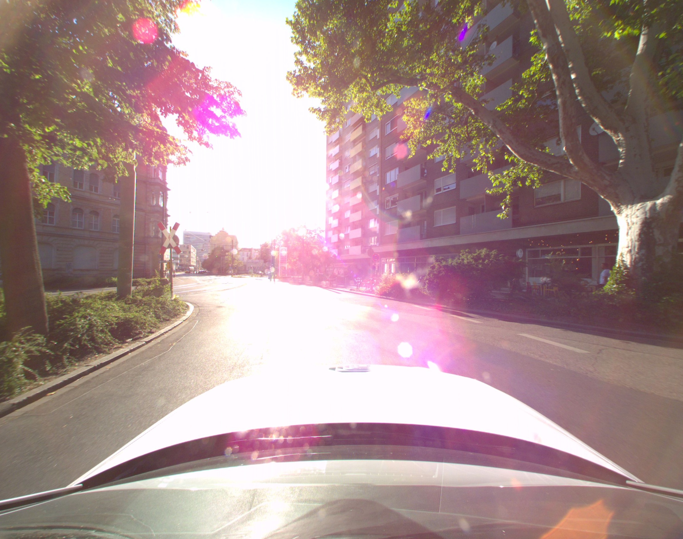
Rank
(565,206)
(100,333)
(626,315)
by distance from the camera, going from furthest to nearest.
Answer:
(565,206), (626,315), (100,333)

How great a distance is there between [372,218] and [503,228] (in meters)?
24.6

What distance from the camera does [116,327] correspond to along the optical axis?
539 centimetres

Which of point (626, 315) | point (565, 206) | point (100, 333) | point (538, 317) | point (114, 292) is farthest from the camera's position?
point (565, 206)

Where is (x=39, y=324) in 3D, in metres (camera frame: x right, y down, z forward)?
(-4.63, 0.85, 3.86)

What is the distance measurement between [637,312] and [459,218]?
1468 cm

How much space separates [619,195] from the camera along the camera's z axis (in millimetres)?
7263

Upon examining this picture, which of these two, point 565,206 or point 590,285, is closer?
point 590,285

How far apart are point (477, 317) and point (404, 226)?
18.2m

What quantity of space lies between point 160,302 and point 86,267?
30175 millimetres

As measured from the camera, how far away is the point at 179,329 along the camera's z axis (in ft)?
22.2

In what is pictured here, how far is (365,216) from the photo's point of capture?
40778 mm

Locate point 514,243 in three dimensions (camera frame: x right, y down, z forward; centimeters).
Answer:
(1099, -161, 1674)

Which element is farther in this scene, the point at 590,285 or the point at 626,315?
the point at 590,285

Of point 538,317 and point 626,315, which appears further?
point 538,317

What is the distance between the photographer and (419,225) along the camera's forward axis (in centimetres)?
2556

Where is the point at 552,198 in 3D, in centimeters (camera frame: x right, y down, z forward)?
(1476, -492, 1829)

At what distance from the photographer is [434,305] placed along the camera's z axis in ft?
38.4

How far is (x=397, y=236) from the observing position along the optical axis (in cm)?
2531

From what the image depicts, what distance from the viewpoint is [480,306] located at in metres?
10.2

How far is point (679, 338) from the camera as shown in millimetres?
5717

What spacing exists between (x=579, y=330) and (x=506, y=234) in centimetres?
1054

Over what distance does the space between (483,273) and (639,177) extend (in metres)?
4.92
